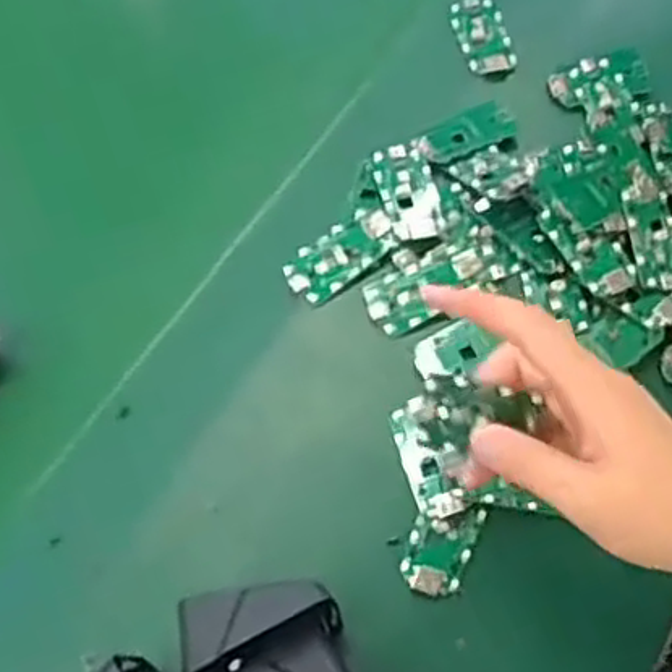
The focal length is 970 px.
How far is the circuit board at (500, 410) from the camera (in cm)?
41.4
